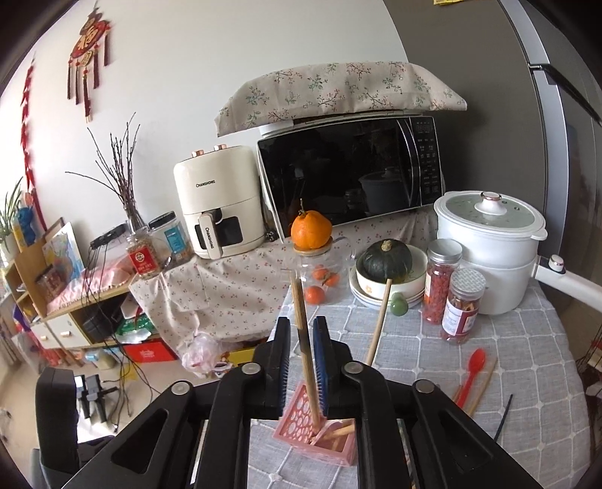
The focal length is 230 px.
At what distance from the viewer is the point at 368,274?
1.401ft

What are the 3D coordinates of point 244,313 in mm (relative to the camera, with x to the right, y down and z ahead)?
(-172, 145, 665)

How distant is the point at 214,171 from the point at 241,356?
1.792ft

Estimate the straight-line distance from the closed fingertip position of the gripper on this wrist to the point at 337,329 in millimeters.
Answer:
306

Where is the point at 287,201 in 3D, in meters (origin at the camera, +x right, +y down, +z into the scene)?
(-0.034, -0.142, 0.508)

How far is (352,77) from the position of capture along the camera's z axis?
14.45 inches

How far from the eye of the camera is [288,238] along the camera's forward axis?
2.054 feet

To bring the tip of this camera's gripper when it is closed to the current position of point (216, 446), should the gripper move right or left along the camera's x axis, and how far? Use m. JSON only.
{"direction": "left", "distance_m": 0.023}

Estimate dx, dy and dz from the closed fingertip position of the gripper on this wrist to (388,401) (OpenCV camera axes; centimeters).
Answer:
(2.4, 0.4, -7.2)

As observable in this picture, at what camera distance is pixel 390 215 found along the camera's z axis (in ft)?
1.940

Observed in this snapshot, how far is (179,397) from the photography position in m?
0.058

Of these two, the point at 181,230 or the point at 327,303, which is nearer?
the point at 327,303

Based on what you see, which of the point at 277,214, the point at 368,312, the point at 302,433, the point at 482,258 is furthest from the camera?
the point at 277,214

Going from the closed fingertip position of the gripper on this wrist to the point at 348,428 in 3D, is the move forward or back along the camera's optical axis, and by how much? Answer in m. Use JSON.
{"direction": "forward", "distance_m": 0.039}

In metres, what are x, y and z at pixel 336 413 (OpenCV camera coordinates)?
(0.011, 0.047, 0.062)

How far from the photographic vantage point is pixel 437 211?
0.353 meters

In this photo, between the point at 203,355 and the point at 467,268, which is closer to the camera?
the point at 467,268

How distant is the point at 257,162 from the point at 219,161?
12.4 centimetres

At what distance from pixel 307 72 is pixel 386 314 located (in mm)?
525

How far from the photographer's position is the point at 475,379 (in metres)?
0.240

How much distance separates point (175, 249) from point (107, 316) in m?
0.503

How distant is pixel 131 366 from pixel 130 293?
1.177ft

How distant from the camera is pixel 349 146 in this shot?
46.1 centimetres

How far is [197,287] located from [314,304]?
1.145 feet

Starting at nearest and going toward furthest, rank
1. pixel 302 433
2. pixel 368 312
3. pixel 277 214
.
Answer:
pixel 302 433 → pixel 368 312 → pixel 277 214

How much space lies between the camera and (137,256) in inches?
22.39

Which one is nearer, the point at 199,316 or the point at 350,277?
the point at 350,277
